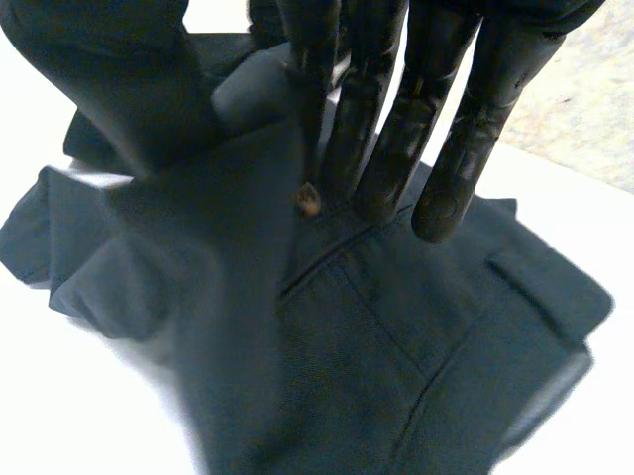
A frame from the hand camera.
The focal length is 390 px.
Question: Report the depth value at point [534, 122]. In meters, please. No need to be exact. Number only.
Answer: 0.67

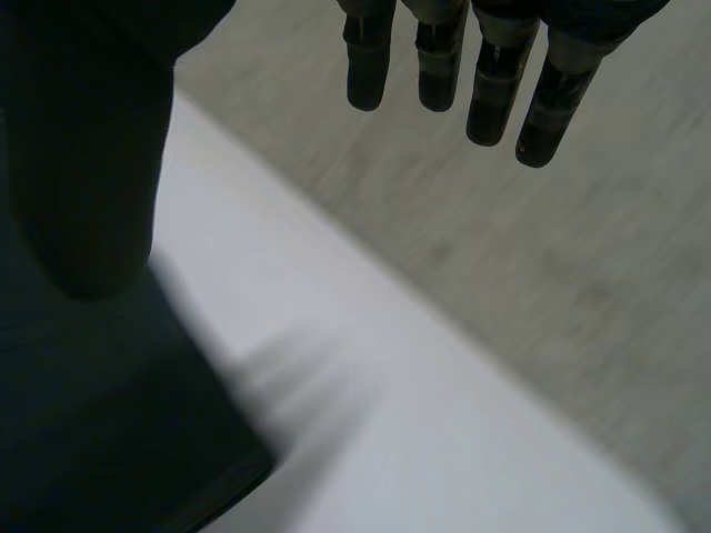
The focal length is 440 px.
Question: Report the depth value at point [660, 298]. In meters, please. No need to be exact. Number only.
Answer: 0.53

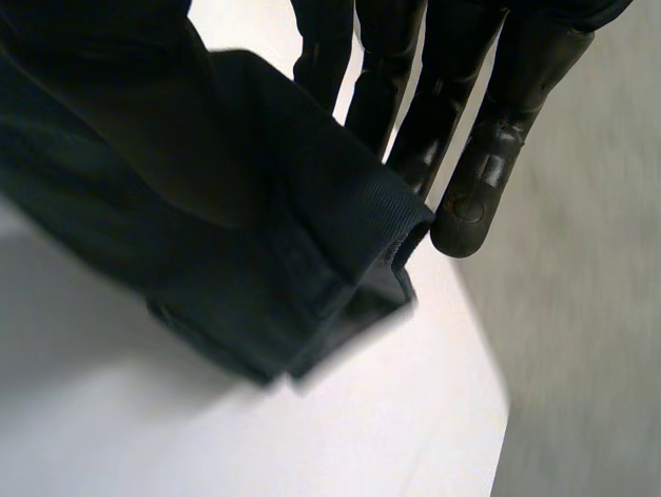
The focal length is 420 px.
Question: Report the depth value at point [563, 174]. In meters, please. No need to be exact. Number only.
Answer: 0.57

